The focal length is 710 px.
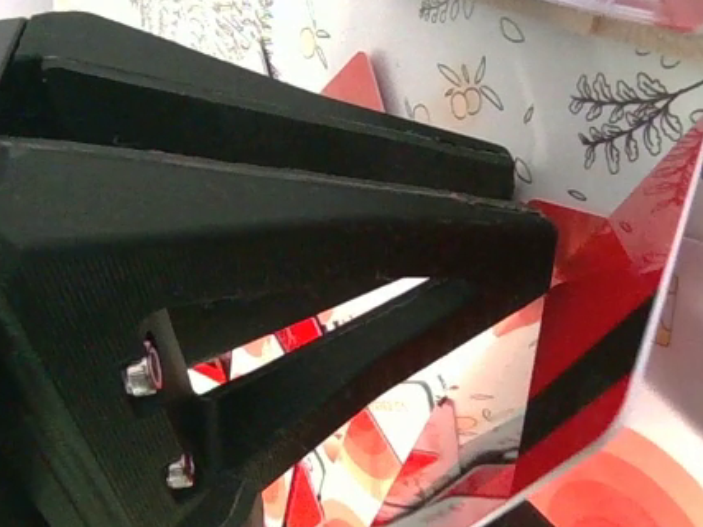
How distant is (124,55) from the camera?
0.104 m

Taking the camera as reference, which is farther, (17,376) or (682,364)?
(682,364)

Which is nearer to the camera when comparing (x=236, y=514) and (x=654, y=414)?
(x=236, y=514)

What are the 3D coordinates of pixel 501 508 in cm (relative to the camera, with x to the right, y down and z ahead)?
(1.7, 2.7, 7.9)

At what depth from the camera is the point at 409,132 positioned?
11.4 centimetres

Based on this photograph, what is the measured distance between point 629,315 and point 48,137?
0.272 feet

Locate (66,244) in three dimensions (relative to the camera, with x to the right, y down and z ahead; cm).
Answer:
(-2.9, -0.2, 7.1)

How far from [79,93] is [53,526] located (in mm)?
60

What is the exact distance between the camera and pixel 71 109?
0.330 feet

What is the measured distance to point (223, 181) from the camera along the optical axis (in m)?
0.086

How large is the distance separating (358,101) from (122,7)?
217 mm

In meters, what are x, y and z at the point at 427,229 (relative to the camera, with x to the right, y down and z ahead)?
(0.010, -0.004, 0.094)

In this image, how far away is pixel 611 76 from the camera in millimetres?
103

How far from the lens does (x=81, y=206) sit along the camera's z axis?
0.076 meters

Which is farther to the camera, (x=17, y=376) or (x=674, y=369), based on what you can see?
(x=674, y=369)

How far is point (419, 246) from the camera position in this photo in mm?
95

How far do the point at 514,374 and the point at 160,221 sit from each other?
7.4cm

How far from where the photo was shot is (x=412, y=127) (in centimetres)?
11.6

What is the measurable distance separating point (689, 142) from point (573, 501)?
66mm

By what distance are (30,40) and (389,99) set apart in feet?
0.250

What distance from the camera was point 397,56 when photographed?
14.9 centimetres
